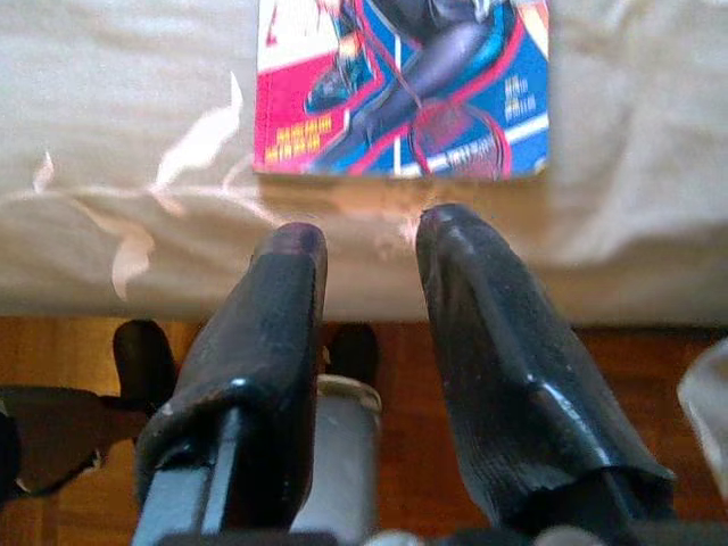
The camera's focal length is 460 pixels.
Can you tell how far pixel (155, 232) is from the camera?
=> Roughly 25.5 cm.
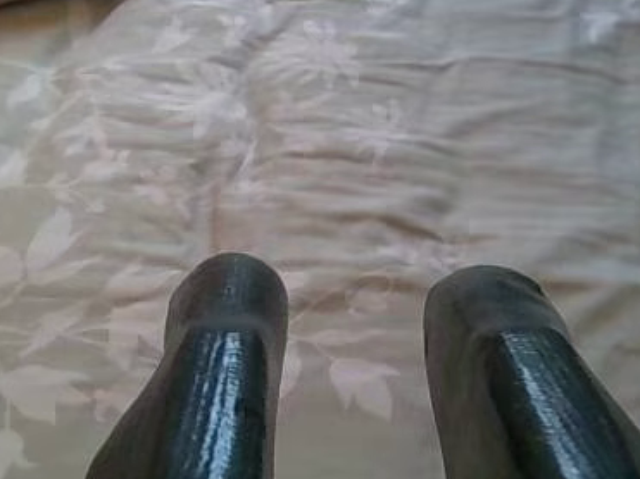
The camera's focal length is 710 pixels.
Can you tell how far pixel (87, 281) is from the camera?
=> Roughly 37.7 cm.
